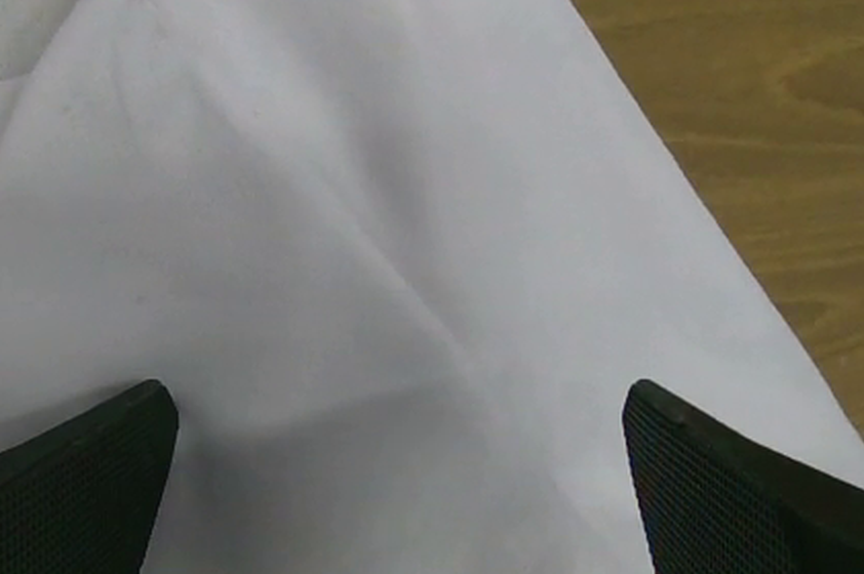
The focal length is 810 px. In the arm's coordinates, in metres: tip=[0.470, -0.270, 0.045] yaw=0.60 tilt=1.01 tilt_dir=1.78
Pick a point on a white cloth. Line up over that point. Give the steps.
White cloth: at (323, 175)
Going straight down, the gripper lands at: (340, 390)
Gap right in the picture ≈ -0.006 m
Gap up in the picture ≈ 0.044 m
Picture right, in the arm's axes = (cos(yaw), sin(yaw)) = (cos(0.60), sin(0.60)) = (0.825, 0.565)
Picture up, in the arm's axes = (-sin(yaw), cos(yaw)) = (-0.565, 0.825)
Move = gap right × picture right + gap up × picture up = -0.006 × (0.825, 0.565) + 0.044 × (-0.565, 0.825) = (-0.030, 0.033) m
New position = tip + move = (0.470, -0.270) + (-0.030, 0.033) = (0.440, -0.237) m
Distance to move = √((-0.030)² + 0.033²) = 0.045 m
Already lined up (within 0.02 m)? 0.045 ≥ 0.02, so no
